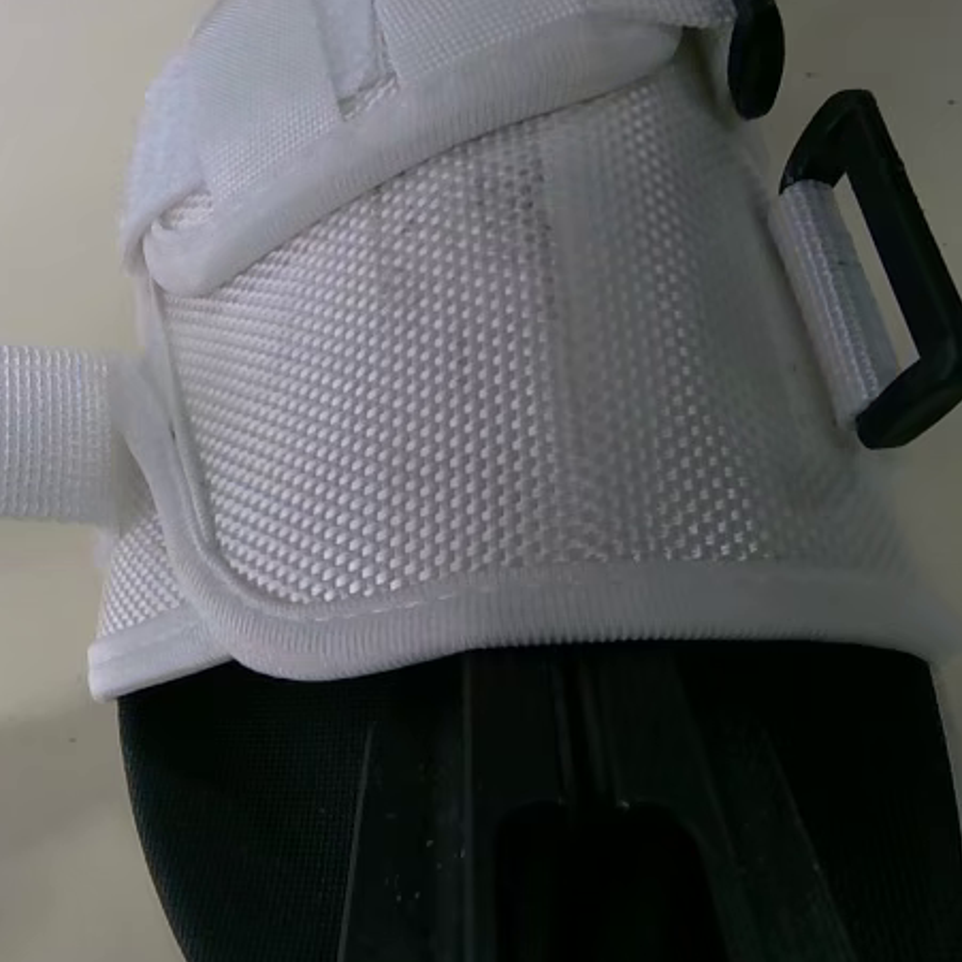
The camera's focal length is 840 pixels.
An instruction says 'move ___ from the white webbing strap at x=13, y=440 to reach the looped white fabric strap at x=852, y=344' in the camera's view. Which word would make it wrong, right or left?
left
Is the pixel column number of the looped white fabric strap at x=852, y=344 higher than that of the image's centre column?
yes
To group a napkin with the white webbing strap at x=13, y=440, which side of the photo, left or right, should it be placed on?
left
